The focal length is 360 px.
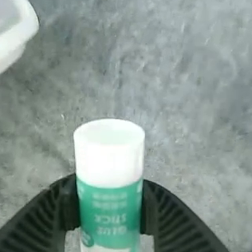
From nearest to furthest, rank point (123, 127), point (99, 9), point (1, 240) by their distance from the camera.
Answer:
1. point (1, 240)
2. point (123, 127)
3. point (99, 9)

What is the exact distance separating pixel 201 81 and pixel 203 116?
0.087 ft

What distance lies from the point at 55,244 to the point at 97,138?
34 millimetres

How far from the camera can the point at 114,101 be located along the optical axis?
26.5 cm

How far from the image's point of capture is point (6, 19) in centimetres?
22.6

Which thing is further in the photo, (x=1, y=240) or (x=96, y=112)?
(x=96, y=112)

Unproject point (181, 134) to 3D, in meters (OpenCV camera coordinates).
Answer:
(0.042, 0.006, 0.271)

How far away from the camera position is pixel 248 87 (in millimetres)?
267

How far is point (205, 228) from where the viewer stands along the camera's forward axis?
0.105 meters

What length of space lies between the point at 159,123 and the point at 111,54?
6.2cm

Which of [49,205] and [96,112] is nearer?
[49,205]

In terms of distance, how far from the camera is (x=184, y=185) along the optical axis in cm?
27.6

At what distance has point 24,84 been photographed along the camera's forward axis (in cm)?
25.8

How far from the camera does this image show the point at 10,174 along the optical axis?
0.265 meters

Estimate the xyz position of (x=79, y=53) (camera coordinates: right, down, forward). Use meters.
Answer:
(-0.033, -0.052, 0.258)

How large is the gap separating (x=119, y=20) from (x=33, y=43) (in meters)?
0.063

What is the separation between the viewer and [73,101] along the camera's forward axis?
0.263 metres

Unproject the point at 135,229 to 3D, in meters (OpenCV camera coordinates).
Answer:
(0.003, 0.036, 0.123)

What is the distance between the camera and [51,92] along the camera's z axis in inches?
10.26

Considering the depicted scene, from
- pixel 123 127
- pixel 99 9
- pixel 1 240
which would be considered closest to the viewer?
pixel 1 240

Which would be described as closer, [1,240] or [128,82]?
[1,240]

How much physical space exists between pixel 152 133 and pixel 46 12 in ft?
0.374

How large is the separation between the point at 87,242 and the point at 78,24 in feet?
0.568
